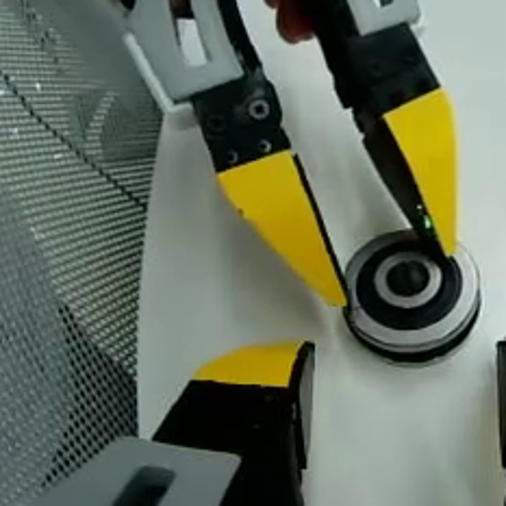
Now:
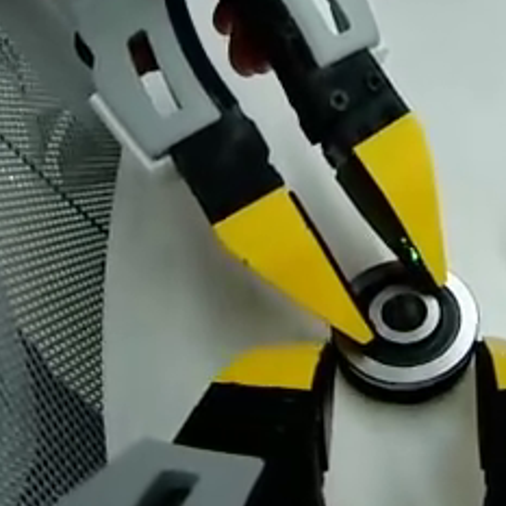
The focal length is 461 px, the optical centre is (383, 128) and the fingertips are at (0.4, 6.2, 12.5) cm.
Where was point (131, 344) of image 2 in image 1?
[166, 314]
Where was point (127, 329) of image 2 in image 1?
[162, 299]
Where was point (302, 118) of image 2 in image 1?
[338, 82]
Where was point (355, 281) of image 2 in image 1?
[368, 245]
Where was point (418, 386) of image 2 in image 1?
[418, 349]
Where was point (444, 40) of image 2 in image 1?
[475, 13]
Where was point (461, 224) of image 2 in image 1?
[475, 192]
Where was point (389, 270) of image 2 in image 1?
[402, 237]
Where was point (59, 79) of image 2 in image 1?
[101, 61]
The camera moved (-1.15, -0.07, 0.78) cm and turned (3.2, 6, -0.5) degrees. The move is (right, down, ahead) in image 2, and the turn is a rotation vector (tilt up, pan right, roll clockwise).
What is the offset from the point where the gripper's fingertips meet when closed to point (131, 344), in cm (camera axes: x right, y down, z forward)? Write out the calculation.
In image 1: (166, 314)
Lens distortion: too large to triangulate
Estimated depth ≈ 13.0 cm
Right of the camera ≈ -8.8 cm
Down from the camera ≈ 7.5 cm
From the fingertips = (right, down, depth) − fingertips = (-8.8, 7.5, 13.0) − (0.4, 6.2, 12.5) = (-9.2, 1.3, 0.5) cm
Would closing now pinch that exact spot? no
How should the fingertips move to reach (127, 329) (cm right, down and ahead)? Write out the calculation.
In image 1: (162, 299)
Lens distortion: too large to triangulate
Estimated depth ≈ 13.5 cm
Right of the camera ≈ -9.2 cm
Down from the camera ≈ 7.2 cm
From the fingertips = (right, down, depth) − fingertips = (-9.2, 7.2, 13.5) − (0.4, 6.2, 12.5) = (-9.6, 1.0, 1.0) cm
Would closing now pinch that exact spot? no
